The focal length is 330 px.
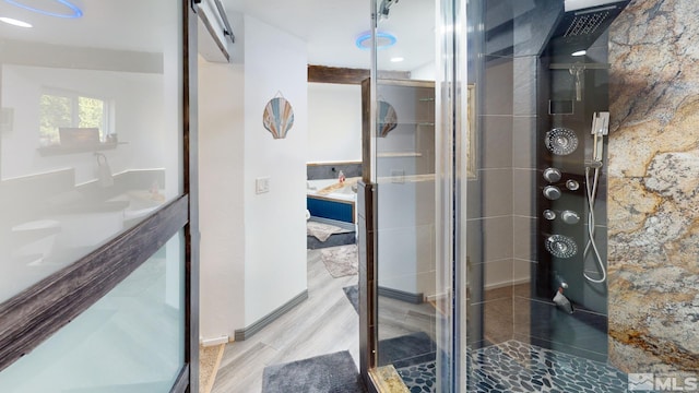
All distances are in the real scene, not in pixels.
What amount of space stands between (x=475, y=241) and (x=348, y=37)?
201 cm

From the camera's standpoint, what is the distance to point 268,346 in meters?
2.31

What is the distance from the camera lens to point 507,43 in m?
1.96

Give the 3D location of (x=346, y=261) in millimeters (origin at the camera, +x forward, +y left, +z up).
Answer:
(4094, 34, -804)

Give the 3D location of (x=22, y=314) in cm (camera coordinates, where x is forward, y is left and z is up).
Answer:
(38, 38, -14)

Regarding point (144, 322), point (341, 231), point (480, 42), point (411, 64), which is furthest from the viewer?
point (341, 231)

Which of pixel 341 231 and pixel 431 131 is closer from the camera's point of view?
pixel 431 131

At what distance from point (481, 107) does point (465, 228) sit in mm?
799

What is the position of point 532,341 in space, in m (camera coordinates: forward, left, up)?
(2.08, -1.15, -0.91)

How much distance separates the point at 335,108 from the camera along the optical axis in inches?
230

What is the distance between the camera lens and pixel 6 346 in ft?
1.18

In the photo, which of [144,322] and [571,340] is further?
[571,340]

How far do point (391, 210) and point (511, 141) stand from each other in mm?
882

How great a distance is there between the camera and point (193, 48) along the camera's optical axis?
1.03 meters

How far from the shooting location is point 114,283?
0.57 meters

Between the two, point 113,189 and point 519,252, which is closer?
point 113,189

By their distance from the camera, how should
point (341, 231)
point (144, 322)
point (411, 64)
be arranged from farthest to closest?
point (341, 231)
point (411, 64)
point (144, 322)

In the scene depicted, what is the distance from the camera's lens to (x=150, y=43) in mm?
745

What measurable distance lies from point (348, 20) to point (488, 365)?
2.41 metres

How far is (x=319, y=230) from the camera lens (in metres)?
4.77

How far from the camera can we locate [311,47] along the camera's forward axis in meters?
2.99

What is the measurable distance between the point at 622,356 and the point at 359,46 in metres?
2.85

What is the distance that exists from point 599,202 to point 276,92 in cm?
228
